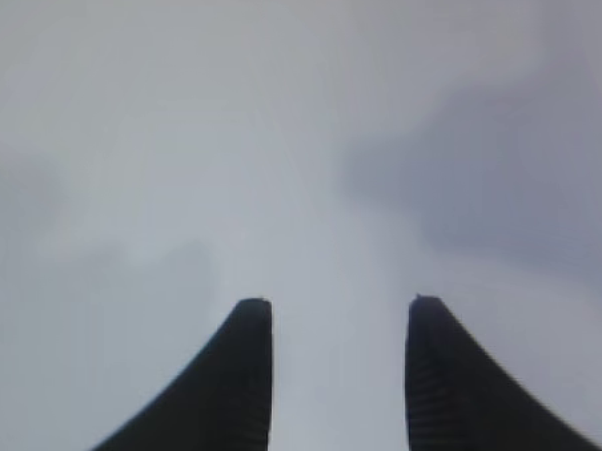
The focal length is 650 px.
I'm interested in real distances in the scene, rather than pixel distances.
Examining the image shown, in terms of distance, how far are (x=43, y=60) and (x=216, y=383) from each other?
0.795 ft

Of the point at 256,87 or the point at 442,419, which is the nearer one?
the point at 442,419

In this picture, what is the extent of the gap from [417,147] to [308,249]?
2.37 inches

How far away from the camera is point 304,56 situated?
0.272 metres

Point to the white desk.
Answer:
(165, 141)

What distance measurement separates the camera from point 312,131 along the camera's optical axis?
26.7 centimetres

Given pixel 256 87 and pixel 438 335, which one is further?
pixel 256 87

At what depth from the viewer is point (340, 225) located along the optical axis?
0.261 meters

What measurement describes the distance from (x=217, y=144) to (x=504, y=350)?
13.9 cm

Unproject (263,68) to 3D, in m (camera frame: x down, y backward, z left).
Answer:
(-0.067, -0.274, 0.016)

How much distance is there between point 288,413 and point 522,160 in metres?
0.133

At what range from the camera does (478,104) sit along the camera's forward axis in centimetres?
25.9

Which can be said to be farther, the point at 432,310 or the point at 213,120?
the point at 213,120

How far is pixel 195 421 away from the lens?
0.081m

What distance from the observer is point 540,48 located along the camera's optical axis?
0.848ft

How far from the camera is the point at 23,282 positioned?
27.7cm

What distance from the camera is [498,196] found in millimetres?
254

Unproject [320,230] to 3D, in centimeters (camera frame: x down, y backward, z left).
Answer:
(0.2, -26.2, -0.8)
